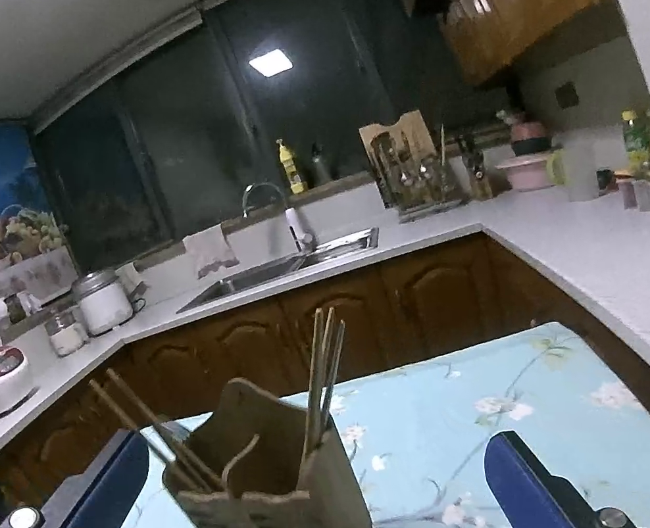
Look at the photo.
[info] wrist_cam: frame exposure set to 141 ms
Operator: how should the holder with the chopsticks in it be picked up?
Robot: grip it by its sides and keep it upright so the chopsticks don't fall out.
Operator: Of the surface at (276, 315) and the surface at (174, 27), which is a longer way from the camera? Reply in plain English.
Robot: The surface at (174, 27) lies farther out.
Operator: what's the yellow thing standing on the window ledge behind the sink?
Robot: a yellow bottle
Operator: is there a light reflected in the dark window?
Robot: yes, there is
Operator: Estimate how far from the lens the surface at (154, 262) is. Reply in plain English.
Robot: Maybe 203.8 cm.
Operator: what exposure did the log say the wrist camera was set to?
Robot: 141 ms
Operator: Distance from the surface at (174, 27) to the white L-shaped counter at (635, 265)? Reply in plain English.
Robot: The distance is about 229.7 cm.
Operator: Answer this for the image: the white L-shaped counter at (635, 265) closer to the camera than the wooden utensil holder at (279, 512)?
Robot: no
